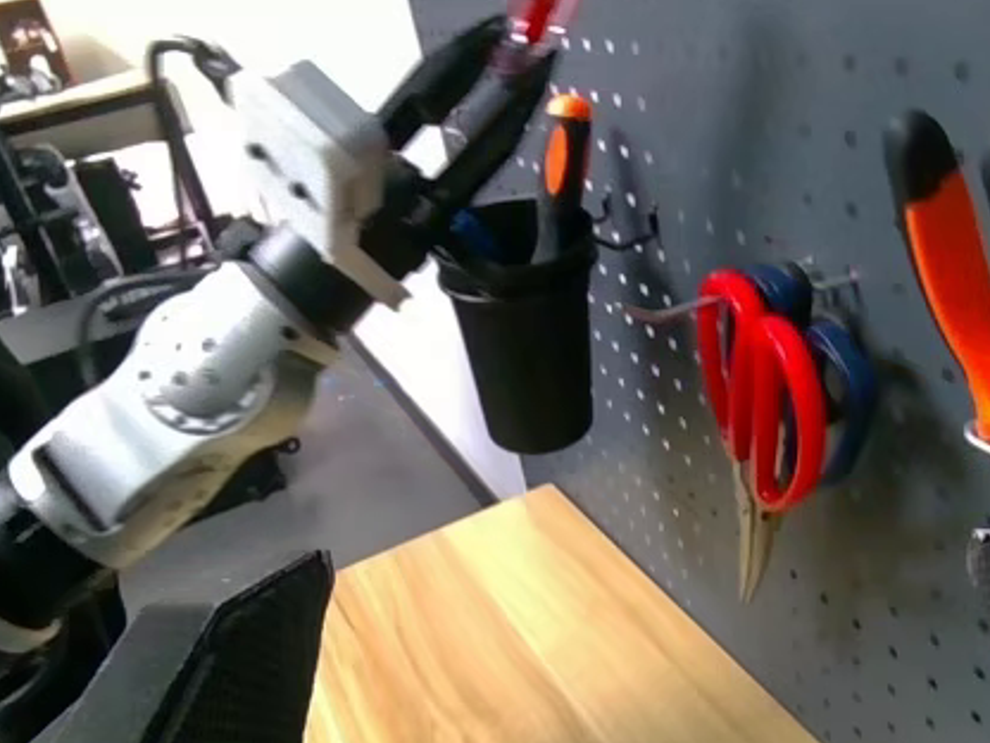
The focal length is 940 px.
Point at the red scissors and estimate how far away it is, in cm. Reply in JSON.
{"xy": [755, 363], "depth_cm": 33.0}
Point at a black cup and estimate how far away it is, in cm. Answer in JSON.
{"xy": [522, 310], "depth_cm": 44.4}
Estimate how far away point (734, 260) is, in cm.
41.0
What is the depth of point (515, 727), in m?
0.579
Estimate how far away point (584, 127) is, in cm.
43.7
